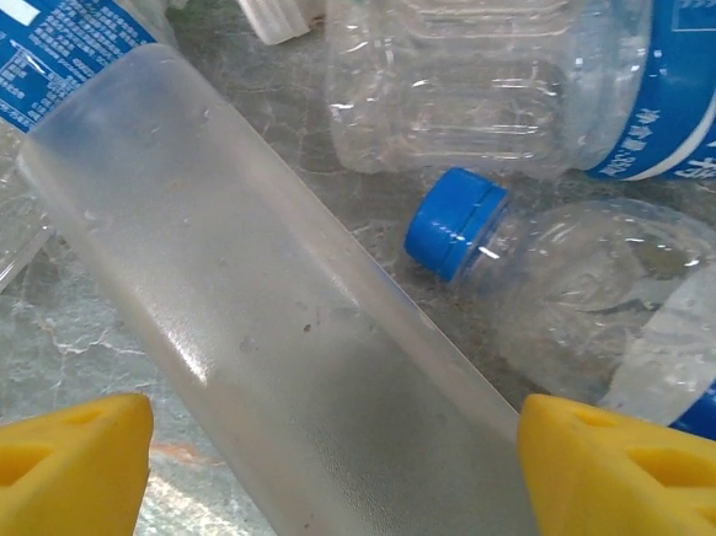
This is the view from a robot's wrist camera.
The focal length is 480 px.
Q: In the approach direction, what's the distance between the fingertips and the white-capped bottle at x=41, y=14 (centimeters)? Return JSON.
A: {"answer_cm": 8.5}
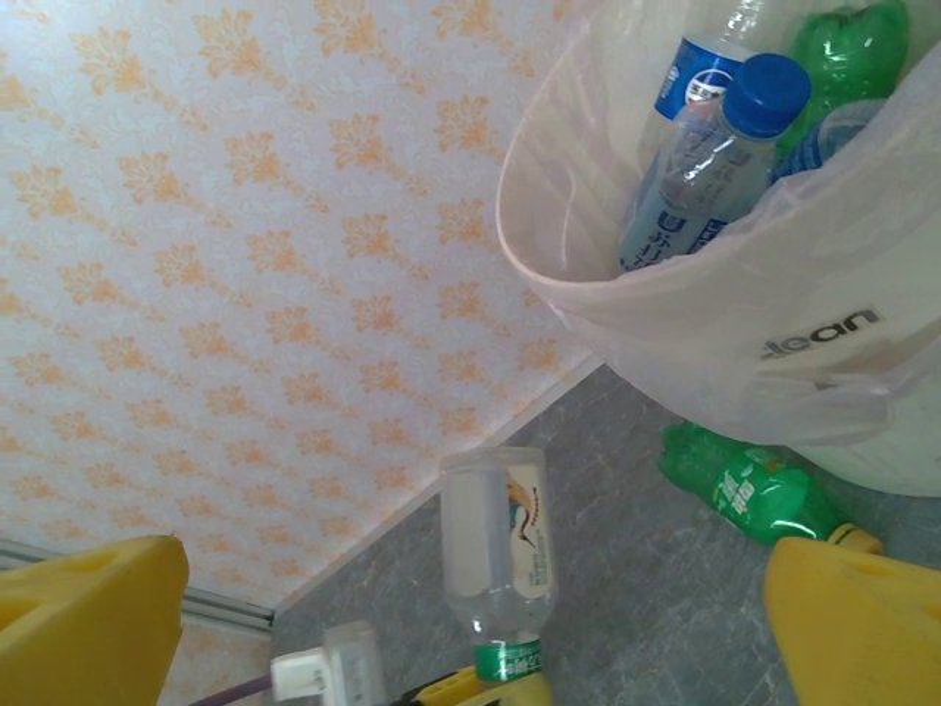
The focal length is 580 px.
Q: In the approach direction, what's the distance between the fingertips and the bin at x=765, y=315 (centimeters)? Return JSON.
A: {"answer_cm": 12.2}
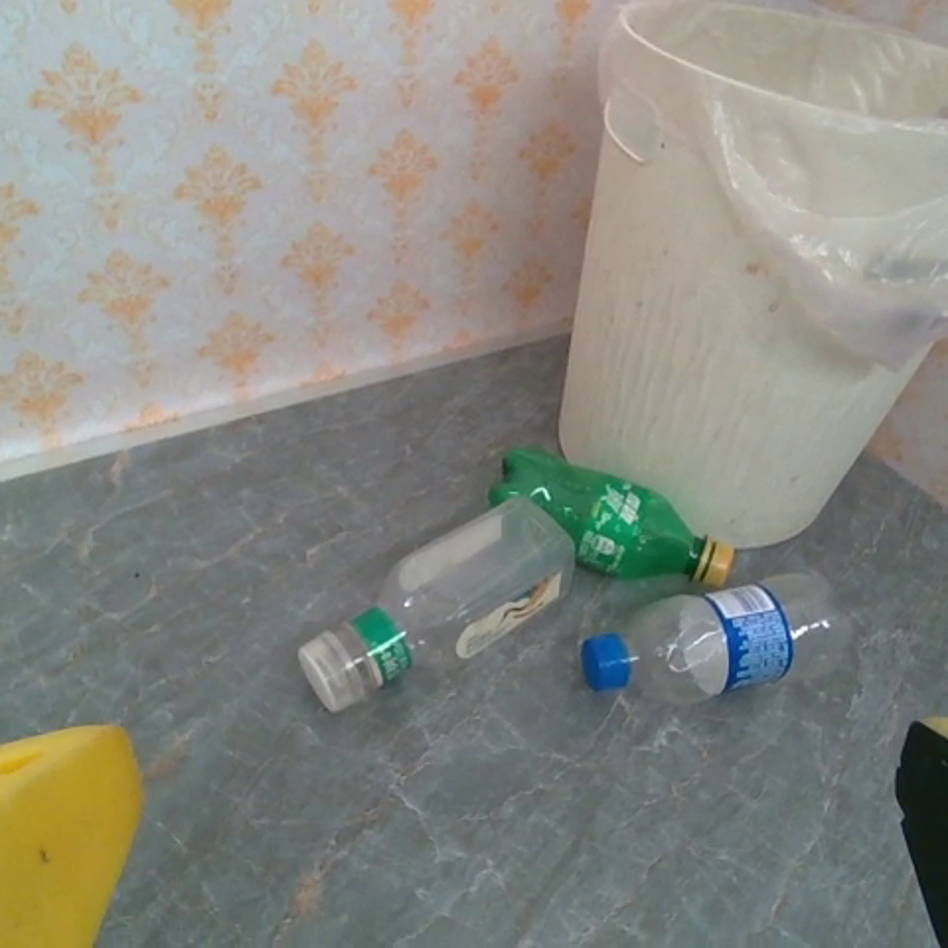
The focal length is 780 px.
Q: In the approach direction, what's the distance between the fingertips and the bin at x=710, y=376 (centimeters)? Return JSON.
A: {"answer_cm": 37.3}
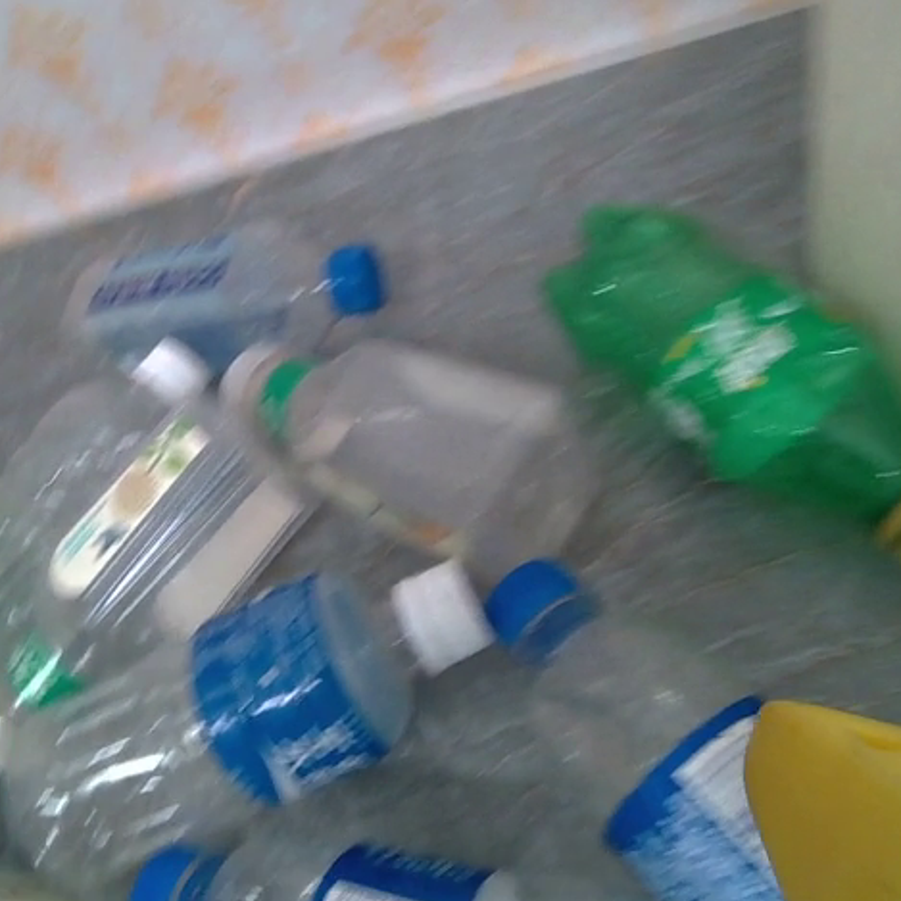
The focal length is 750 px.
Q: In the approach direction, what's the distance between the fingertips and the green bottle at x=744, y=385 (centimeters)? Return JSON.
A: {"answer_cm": 13.9}
